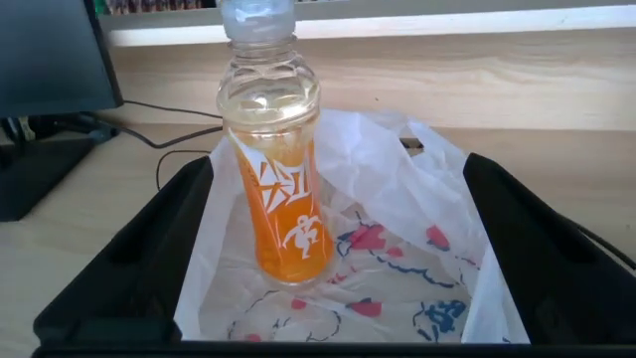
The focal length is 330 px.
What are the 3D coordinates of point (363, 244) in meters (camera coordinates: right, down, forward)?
(0.044, 0.064, 0.311)

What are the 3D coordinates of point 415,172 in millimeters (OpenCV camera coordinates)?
(95, -4, 312)

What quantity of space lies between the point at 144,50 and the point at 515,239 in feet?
1.77

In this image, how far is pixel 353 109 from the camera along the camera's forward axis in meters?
0.49

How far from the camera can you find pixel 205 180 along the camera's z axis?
111 mm

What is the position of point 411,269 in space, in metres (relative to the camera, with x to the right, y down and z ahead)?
(0.083, 0.082, 0.286)

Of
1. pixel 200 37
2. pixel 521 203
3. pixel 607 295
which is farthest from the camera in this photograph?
pixel 200 37

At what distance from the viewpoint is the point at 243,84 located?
18.1 cm

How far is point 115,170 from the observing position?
458mm

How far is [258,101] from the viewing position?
0.18 metres

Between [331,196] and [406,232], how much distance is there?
3.30 inches

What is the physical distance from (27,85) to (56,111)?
0.124 ft

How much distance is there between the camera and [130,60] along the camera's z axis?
1.629ft

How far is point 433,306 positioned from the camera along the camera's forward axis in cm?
25.6

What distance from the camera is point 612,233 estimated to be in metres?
0.30

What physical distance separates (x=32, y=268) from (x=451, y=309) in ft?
1.31

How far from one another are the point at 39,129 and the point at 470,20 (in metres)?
0.64

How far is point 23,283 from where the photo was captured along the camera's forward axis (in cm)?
31.3

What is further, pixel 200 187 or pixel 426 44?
pixel 426 44

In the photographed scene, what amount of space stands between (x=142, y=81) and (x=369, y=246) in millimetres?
444

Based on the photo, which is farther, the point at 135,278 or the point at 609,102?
the point at 609,102

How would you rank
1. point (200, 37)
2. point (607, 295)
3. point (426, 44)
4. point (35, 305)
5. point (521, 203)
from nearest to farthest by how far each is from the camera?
point (607, 295)
point (521, 203)
point (35, 305)
point (200, 37)
point (426, 44)

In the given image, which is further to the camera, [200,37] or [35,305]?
[200,37]
